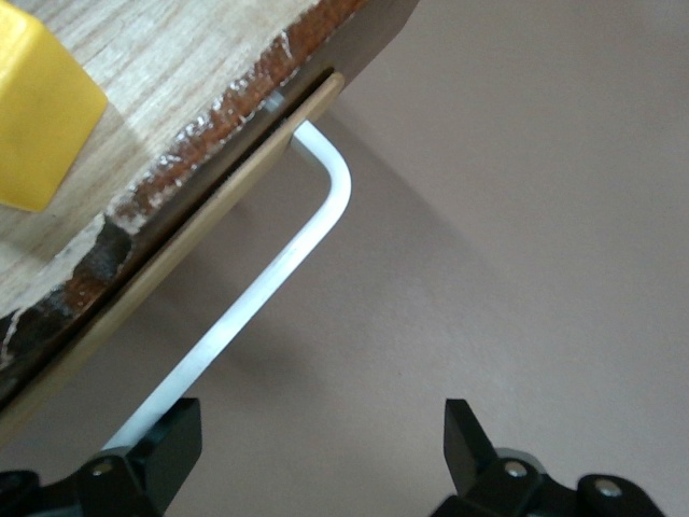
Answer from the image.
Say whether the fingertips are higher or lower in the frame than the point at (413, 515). higher
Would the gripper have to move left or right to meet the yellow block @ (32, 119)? left
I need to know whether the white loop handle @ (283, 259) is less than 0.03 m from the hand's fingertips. nope
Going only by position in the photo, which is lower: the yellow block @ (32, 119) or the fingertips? the fingertips
